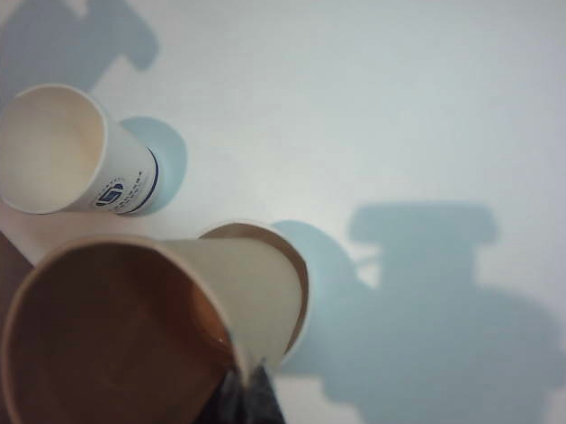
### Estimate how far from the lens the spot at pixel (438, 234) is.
264 millimetres

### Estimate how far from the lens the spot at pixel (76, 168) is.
274 millimetres

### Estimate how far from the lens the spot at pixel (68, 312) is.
127 millimetres

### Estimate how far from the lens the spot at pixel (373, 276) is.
269 millimetres

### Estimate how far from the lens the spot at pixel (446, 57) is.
277 millimetres

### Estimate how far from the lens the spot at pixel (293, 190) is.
286 millimetres

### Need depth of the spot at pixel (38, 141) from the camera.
252 millimetres

